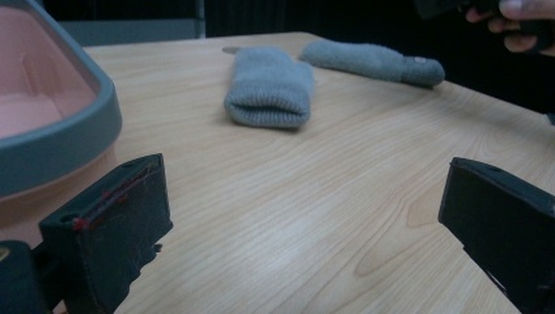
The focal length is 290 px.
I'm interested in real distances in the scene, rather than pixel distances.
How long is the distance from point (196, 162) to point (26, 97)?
19.3cm

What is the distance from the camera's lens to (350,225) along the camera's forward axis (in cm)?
18.6

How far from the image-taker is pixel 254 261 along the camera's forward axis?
0.156 metres

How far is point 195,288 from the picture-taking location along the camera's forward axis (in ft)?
0.459

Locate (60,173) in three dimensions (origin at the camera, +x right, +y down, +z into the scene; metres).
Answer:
(-0.068, 0.005, 0.088)

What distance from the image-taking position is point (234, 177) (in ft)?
0.699

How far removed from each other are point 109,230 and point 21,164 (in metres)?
0.043

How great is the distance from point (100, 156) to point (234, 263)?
0.290 feet

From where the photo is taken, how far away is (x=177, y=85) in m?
0.342

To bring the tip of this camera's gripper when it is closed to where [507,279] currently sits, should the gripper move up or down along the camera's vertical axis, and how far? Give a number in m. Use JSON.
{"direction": "down", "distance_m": 0.023}

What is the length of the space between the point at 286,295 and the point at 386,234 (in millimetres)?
79

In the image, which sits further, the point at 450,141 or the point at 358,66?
the point at 358,66

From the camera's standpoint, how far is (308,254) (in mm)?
164

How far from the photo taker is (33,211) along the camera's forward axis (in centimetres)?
9.1

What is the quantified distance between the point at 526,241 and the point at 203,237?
0.476 ft

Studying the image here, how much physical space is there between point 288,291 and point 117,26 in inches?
54.19

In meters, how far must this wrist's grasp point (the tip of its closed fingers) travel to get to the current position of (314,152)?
0.142

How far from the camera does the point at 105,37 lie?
3.845ft

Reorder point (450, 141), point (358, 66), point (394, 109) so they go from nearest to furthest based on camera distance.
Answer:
1. point (450, 141)
2. point (394, 109)
3. point (358, 66)

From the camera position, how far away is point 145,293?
0.135 metres

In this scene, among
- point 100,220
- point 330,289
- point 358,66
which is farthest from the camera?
point 358,66

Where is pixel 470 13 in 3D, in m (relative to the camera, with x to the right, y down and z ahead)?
(0.218, -0.162, 0.318)

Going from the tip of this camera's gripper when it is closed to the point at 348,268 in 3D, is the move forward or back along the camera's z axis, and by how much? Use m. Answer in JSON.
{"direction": "forward", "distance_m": 0.045}

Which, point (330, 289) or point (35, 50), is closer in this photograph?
point (330, 289)

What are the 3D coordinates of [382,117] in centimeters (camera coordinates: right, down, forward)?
(12.3, -4.7, 33.2)

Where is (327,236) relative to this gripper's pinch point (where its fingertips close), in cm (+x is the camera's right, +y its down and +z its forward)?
(2.2, 4.2, 6.3)

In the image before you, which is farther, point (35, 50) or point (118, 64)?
point (118, 64)
